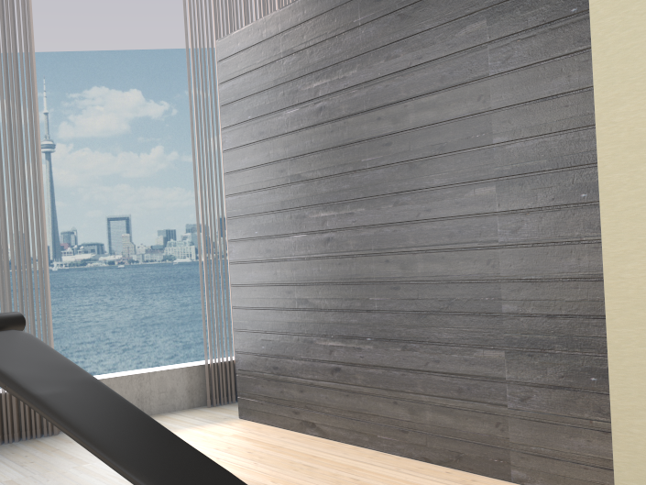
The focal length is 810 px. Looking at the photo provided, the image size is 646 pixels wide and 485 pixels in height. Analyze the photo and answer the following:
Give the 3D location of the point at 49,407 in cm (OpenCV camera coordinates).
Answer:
(-86, 52, 255)

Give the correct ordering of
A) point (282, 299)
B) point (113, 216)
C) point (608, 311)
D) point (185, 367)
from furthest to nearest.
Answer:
point (113, 216)
point (185, 367)
point (282, 299)
point (608, 311)

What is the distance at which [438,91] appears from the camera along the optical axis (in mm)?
3257

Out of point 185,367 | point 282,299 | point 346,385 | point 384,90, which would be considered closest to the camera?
point 384,90

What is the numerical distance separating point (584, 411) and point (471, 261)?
28.0 inches

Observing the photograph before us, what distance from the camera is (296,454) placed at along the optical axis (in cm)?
366

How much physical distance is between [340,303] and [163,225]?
30.3 meters

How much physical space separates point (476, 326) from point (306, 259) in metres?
1.14

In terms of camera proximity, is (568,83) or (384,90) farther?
(384,90)

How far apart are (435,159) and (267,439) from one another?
1.67 metres

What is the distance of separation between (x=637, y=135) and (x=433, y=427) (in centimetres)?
200

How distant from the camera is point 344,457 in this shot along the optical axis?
3538 mm

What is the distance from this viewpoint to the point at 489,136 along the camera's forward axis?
9.98 feet

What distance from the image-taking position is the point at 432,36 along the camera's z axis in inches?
129

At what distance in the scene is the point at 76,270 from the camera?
32886 mm

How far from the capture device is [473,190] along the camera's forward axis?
123 inches

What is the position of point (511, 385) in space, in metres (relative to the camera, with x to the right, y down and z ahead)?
(0.70, 0.53, 2.99)

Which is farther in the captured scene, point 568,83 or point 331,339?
point 331,339

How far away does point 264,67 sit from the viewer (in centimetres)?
425

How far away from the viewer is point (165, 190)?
33380 millimetres

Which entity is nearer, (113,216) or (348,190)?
(348,190)

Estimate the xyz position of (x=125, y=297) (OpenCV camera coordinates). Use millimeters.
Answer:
(-8050, 2242, 33086)

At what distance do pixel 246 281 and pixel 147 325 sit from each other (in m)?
29.6
